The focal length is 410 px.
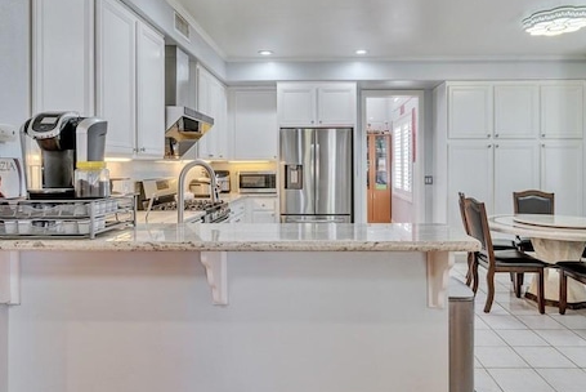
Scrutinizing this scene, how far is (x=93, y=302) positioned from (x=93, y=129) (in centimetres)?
67

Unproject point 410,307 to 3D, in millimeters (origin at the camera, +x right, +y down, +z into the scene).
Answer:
(449, 420, 1556)

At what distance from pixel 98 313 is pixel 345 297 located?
3.14ft

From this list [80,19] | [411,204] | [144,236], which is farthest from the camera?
[411,204]

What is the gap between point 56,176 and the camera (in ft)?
4.92

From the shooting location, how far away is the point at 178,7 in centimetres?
324

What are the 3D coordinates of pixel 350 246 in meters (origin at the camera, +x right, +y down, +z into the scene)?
(0.18, 0.15, 1.26)

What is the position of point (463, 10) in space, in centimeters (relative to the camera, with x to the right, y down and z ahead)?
(143, -155, 322)

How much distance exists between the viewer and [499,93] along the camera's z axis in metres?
4.70

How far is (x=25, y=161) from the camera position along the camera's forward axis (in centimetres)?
164

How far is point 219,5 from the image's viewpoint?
10.6 feet

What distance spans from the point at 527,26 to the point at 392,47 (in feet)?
4.52

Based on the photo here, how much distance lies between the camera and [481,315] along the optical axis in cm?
337

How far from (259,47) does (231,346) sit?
354cm

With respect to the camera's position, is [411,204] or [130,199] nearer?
[130,199]

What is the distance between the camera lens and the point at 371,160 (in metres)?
8.20

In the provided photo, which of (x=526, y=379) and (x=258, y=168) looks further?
(x=258, y=168)

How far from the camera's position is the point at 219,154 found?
4.77m

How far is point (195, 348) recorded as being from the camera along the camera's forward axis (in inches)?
65.2

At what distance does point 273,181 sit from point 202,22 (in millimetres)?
2205

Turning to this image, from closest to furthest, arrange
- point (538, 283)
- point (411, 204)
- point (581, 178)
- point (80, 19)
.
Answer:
point (80, 19) → point (538, 283) → point (581, 178) → point (411, 204)

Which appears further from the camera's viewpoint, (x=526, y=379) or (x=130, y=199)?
(x=526, y=379)

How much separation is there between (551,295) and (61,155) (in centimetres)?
396
